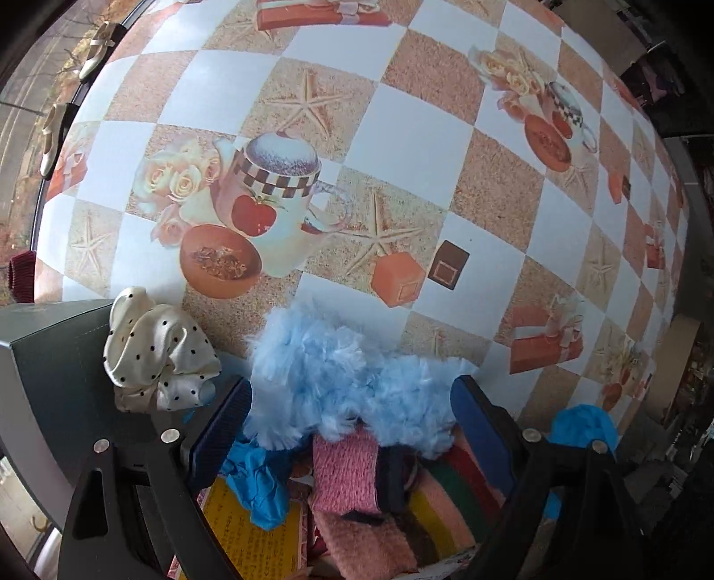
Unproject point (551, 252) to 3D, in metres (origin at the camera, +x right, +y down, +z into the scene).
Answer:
(0.144, -0.037, 0.155)

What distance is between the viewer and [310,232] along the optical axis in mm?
142

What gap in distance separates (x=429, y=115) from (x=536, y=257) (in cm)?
11.7

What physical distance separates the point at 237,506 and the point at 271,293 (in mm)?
143

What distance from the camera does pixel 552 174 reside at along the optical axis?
142mm

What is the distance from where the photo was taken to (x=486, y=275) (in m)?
0.15

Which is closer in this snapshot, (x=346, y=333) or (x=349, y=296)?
(x=346, y=333)

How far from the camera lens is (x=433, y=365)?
141mm

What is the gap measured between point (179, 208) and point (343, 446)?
0.17 m

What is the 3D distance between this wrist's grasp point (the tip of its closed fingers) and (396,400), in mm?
28

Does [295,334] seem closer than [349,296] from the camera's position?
Yes

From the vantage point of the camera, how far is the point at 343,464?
131mm

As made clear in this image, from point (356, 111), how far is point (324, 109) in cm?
1.8

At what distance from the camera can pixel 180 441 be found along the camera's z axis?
63 mm

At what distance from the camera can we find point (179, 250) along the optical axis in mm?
137

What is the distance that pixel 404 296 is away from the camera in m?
0.15

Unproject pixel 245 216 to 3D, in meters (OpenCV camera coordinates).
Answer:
(-0.057, -0.048, 0.137)

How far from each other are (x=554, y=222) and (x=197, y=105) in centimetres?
25.2

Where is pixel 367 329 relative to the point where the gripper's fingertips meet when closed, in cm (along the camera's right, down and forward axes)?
(1.0, -2.1, 2.6)

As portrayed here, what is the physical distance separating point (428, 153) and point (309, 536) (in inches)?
9.87

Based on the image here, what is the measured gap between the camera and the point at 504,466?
6.1 centimetres

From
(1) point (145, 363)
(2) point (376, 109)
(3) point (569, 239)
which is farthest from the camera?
(3) point (569, 239)

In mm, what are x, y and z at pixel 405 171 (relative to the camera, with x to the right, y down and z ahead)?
(31, -74, 138)

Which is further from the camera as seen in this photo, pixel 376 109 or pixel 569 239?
pixel 569 239

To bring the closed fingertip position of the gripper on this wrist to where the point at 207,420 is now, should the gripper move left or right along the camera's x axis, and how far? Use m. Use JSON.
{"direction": "left", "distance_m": 0.046}

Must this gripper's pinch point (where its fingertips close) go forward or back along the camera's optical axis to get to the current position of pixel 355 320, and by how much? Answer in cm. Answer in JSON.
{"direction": "forward", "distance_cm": 2.4}

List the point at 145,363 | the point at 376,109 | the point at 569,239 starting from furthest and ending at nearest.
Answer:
the point at 569,239, the point at 376,109, the point at 145,363
